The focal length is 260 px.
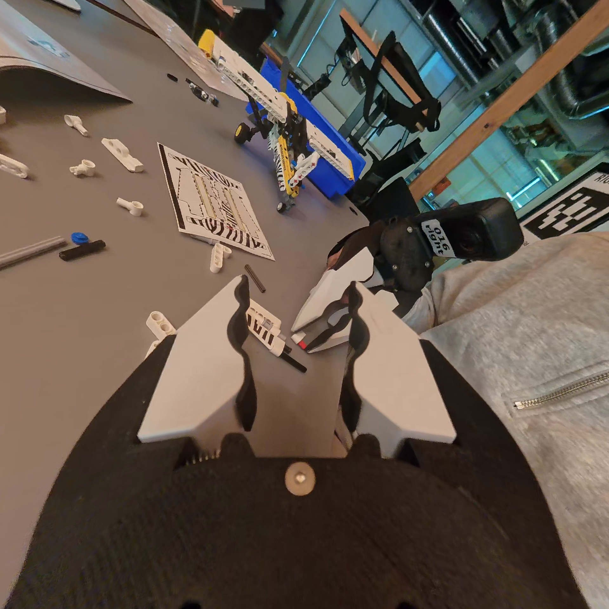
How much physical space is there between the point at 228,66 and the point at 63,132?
8.65 inches

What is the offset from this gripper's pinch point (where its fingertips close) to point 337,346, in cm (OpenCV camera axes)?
(3.4, 5.8, 11.4)

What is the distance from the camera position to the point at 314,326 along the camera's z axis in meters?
0.26

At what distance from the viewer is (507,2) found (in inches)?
118.94

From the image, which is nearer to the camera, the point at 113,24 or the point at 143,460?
the point at 143,460

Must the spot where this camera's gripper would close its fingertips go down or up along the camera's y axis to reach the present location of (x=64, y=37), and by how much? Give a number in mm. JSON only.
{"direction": "up", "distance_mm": 278}

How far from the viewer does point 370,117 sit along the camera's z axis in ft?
7.78

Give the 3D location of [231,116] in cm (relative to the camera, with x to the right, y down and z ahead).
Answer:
(-14.3, -36.8, 50.1)

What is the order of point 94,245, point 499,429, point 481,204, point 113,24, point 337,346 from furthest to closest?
1. point 113,24
2. point 337,346
3. point 481,204
4. point 94,245
5. point 499,429

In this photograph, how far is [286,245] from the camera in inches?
12.96

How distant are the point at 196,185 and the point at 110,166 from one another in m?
0.08

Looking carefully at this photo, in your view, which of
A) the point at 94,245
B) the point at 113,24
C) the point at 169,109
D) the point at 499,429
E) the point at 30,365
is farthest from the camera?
the point at 113,24

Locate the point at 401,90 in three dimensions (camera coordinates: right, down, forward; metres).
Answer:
(0.543, -1.198, 1.428)

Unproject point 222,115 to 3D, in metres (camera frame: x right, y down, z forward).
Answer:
(-0.151, -0.348, 0.470)

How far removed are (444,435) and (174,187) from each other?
280 mm

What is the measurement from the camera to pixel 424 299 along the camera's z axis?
16.78 inches

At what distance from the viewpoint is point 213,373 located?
0.08 metres

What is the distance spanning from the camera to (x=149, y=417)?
0.213 ft

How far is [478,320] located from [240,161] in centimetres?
40.2

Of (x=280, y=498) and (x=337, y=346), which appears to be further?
(x=337, y=346)

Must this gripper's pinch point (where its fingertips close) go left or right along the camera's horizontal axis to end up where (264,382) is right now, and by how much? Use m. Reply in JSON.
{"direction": "left", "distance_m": 0.028}

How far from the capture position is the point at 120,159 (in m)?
0.22

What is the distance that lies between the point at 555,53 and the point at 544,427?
3.22 metres

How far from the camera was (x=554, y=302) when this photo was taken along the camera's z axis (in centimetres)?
26.6

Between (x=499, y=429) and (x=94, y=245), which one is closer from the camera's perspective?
(x=499, y=429)

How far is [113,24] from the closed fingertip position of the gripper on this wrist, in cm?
56.2

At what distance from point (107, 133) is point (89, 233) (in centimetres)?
13.7
